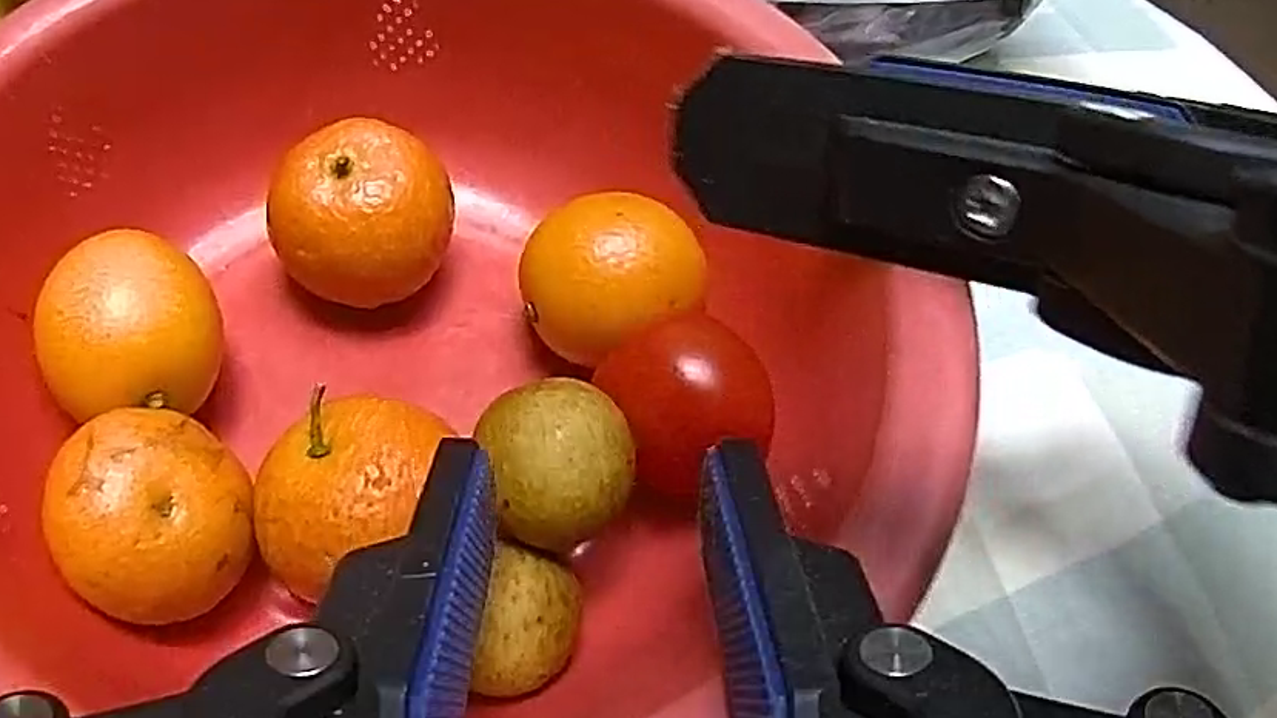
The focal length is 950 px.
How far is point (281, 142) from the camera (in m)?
0.213
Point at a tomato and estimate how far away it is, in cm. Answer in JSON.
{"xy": [687, 379], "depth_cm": 15.7}
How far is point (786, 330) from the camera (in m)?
0.176
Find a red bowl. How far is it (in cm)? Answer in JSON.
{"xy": [533, 45], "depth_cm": 21.4}
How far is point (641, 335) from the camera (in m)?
0.168
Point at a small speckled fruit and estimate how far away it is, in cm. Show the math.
Pixel: (559, 441)
Opposite edges: (538, 381), (583, 541)
Apparent size = √((583 − 538)² + (541 − 381)²) = 166 px
Actual size ≈ 2.7 cm
Distance = focal length × actual size / apparent size = 950 × 2.7 / 166 = 15.5 cm
